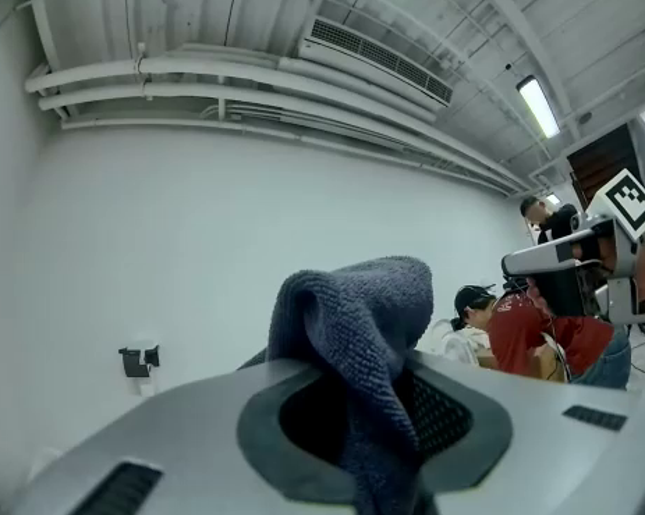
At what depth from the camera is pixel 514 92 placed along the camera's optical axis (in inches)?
47.90

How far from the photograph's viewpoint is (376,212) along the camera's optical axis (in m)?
1.68

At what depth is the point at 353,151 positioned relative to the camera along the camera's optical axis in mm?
1663

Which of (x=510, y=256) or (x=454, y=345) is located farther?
(x=454, y=345)

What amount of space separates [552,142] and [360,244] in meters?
3.42

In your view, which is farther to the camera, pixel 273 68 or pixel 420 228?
pixel 420 228

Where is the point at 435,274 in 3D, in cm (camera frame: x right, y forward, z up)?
(100.0, 170.0, -16.7)

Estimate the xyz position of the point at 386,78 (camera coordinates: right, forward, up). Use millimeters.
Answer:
(397, 1161, 1282)

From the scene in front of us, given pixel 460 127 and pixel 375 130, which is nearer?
pixel 375 130

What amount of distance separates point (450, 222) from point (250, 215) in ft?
6.58

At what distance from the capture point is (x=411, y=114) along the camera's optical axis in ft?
4.71

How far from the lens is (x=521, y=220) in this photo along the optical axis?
10.178 ft

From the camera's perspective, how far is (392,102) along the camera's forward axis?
132.4 cm

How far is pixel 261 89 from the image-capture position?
123.9cm

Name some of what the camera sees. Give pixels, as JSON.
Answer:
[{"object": "dark blue cloth", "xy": [368, 315]}]

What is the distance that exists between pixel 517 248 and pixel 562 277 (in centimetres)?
389.0

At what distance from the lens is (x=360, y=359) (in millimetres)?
63

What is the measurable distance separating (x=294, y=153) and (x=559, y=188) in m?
5.46
